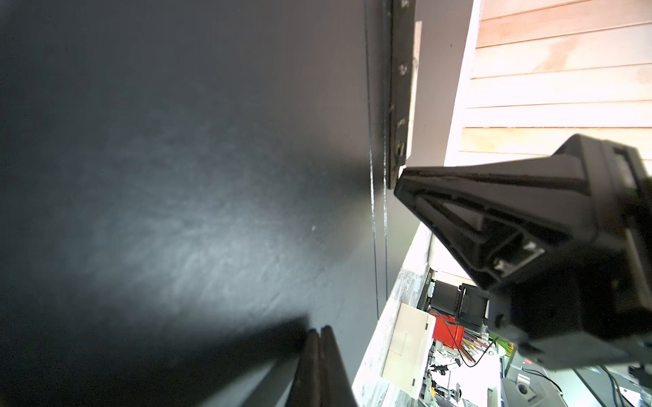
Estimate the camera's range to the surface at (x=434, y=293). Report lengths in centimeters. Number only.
55.3
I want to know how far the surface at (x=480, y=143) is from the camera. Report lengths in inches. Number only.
26.3
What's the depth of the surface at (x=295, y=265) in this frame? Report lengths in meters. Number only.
0.078
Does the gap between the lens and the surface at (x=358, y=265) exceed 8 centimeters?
yep
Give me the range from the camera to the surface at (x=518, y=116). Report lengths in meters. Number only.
0.605
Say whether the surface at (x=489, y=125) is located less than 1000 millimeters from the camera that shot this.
yep
